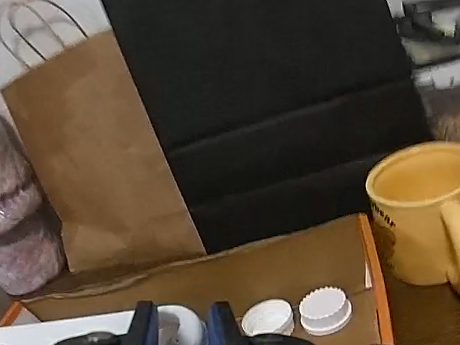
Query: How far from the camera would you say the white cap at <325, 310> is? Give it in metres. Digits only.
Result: 0.370
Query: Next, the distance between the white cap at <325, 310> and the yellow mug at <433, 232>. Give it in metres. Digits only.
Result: 0.099
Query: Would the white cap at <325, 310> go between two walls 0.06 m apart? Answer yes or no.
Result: Yes.
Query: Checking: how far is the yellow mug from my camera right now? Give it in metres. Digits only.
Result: 0.333
